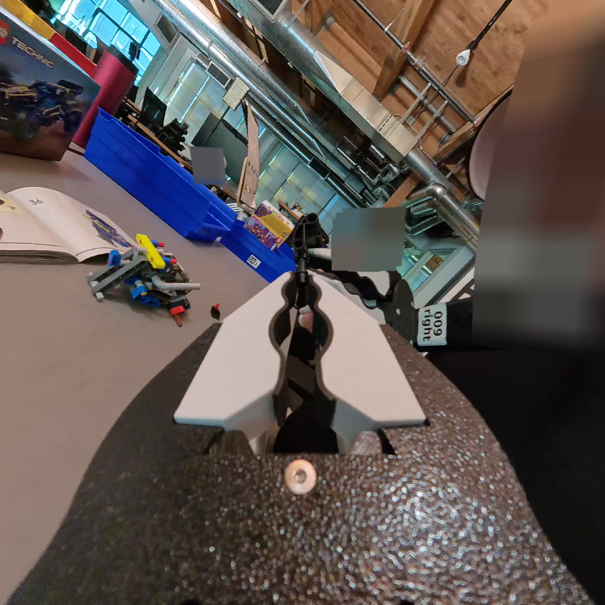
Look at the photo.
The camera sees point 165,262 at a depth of 0.8ft.
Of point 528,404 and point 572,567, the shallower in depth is point 572,567.
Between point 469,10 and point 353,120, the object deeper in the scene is point 353,120.
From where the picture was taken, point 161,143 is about 9.1ft away.
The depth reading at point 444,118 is 11.4ft.
